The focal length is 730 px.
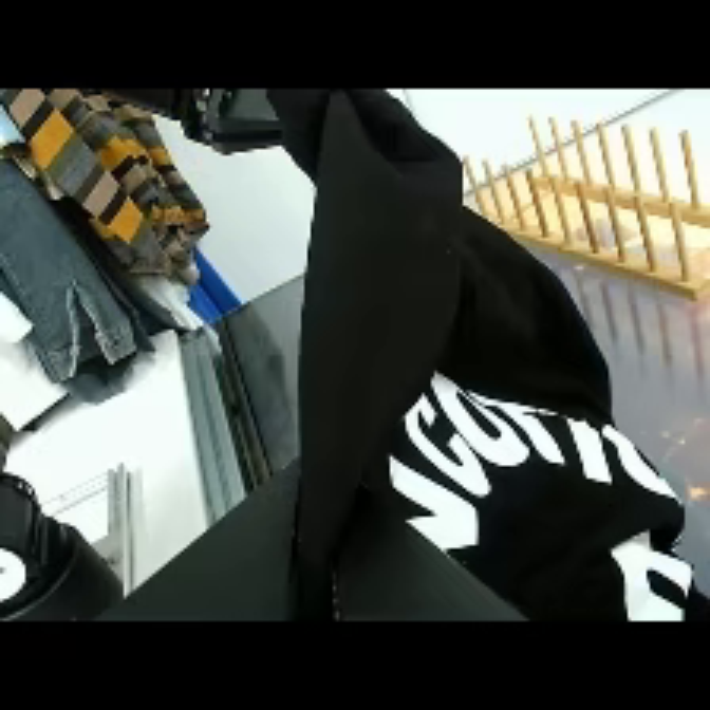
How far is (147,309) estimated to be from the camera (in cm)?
105.8

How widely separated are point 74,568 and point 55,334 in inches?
17.68

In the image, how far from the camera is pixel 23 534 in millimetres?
565

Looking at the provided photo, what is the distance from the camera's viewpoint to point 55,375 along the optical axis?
1006mm

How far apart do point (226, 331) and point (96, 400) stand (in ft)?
0.689

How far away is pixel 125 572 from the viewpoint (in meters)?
0.682

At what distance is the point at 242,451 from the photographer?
0.797m

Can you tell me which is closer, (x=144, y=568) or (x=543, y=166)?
(x=144, y=568)

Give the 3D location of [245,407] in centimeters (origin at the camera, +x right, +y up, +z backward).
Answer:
(-7.5, -1.8, -87.0)

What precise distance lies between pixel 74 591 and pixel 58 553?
0.111 feet

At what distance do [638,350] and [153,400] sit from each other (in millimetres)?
594

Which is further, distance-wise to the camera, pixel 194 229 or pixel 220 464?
pixel 194 229

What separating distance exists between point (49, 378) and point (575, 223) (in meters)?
0.734

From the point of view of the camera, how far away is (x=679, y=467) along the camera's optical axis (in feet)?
1.806

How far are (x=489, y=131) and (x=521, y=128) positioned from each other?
0.051 metres

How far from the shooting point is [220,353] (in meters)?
1.014

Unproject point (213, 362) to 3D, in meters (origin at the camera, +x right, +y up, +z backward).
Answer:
(-0.130, 0.040, -0.996)

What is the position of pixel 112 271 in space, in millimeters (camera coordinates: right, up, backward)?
(-264, 164, -981)

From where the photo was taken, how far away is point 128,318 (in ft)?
3.223

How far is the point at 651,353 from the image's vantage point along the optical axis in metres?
0.669
